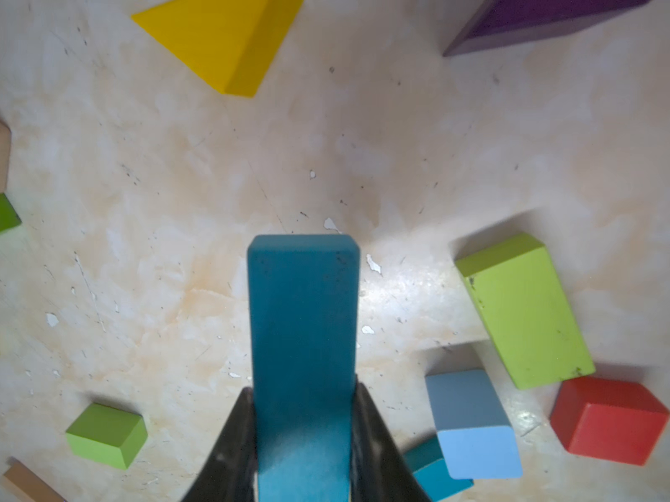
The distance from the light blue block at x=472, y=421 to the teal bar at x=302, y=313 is 11 cm.
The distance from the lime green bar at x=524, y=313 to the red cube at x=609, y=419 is 6 cm.
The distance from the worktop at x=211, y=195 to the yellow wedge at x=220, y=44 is 7 cm.
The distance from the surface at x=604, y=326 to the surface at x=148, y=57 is 24 cm.
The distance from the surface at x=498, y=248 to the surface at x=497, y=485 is 15 cm.
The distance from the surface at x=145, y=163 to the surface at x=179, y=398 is 16 cm.
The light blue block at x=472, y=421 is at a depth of 14 cm.
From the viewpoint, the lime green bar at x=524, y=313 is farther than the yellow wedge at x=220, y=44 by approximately 4 cm.
